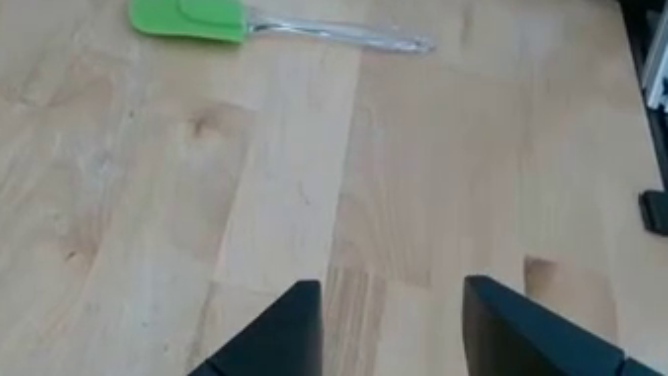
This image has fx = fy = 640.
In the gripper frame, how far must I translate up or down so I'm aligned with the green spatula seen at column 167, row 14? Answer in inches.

1.0 up

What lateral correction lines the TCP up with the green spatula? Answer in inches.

3.8 left

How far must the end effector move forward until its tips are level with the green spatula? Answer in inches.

10.0

